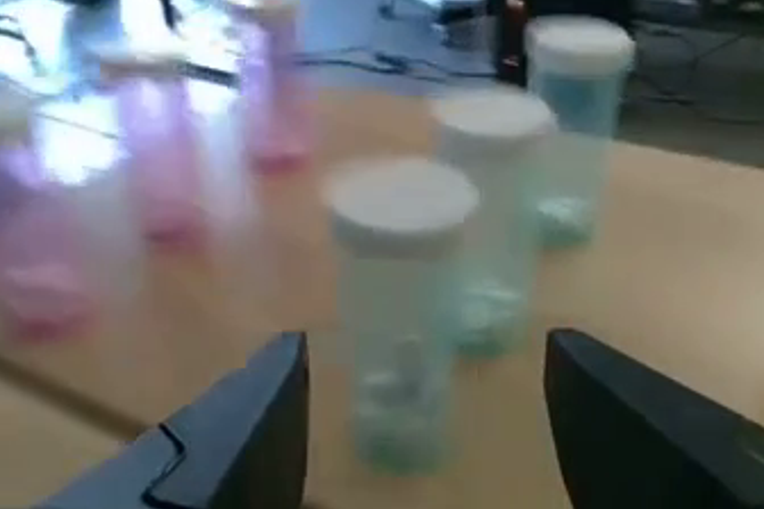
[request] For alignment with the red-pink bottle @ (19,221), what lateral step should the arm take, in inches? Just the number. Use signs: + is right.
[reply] -3.8
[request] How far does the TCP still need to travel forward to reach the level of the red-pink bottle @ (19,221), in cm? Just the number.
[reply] 7.1
